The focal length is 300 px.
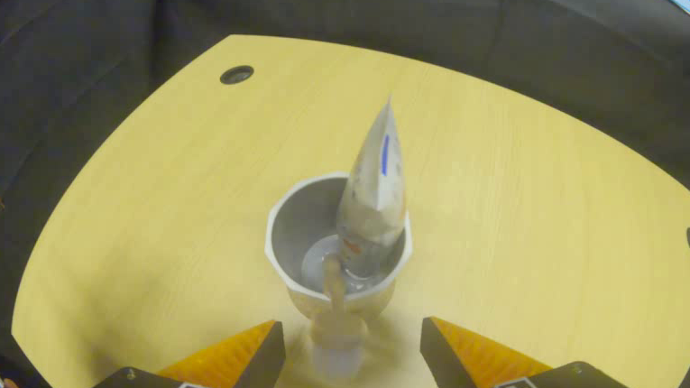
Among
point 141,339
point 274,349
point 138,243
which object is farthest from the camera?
point 138,243

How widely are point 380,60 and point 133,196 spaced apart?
0.40 metres

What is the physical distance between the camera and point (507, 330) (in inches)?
7.56

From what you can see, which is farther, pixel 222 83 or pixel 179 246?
pixel 222 83

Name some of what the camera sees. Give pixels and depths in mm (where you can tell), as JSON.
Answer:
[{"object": "toothbrush", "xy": [335, 315]}, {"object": "cup", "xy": [292, 234]}, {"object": "desk", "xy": [540, 170], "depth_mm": 277}, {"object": "toothpaste", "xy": [373, 184]}]

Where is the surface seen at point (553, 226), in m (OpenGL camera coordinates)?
(0.213, -0.036, -0.240)

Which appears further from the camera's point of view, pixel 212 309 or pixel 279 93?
pixel 279 93

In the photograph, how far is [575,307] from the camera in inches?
7.57

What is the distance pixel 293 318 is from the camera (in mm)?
210

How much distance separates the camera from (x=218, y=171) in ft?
0.95

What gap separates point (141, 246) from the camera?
0.803ft

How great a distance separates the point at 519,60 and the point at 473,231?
35.9cm

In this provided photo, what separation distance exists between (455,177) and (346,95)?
6.98 inches

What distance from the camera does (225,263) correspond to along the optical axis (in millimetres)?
237

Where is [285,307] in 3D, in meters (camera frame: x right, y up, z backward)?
(-0.049, -0.103, -0.216)

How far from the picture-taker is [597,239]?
0.23 metres

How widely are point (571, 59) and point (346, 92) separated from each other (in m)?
0.38

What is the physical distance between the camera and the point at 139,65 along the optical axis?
0.61m
